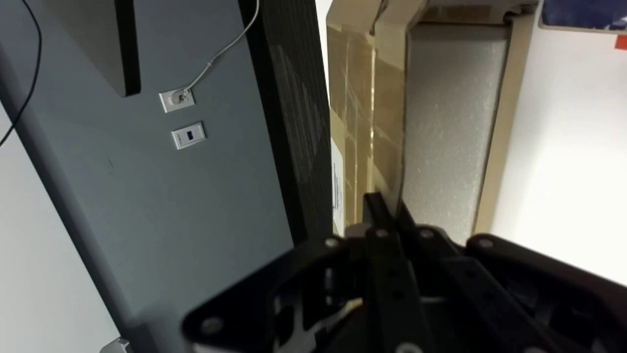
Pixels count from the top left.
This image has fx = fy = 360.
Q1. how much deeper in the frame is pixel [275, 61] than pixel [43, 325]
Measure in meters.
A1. About 0.521 metres.

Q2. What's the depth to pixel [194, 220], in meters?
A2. About 1.391 metres.

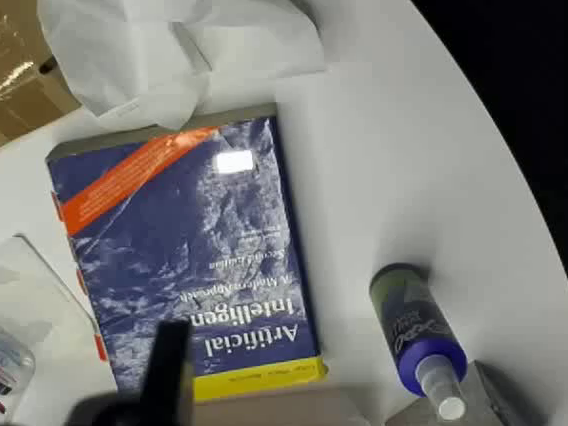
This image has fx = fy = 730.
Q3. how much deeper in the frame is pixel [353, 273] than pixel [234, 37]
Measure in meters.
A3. About 0.095 metres.

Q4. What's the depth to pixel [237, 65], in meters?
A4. About 0.570 metres.

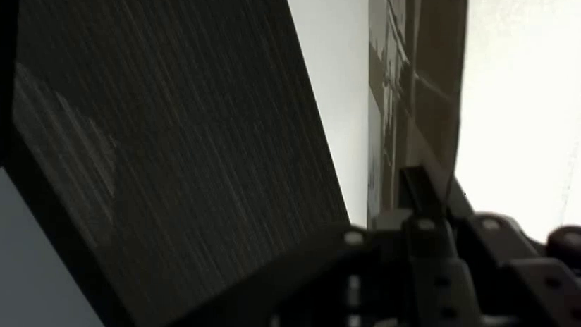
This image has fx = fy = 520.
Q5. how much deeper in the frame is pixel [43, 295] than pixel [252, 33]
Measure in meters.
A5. About 0.250 metres.

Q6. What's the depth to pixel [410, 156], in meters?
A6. About 0.168 metres.

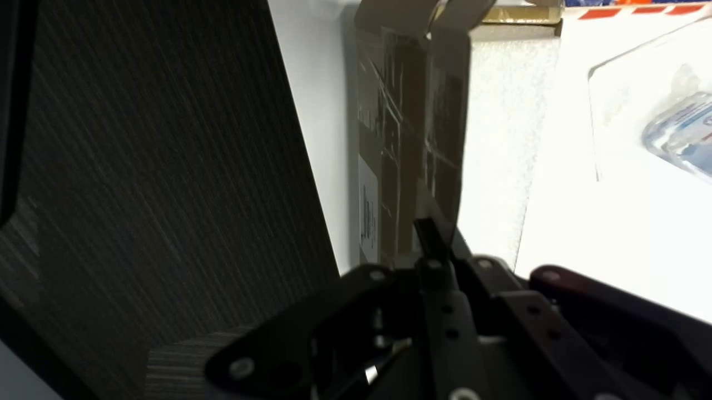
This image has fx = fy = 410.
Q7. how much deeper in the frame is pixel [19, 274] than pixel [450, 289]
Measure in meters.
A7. About 1.187 metres.

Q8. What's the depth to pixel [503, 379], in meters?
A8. About 0.084 metres.

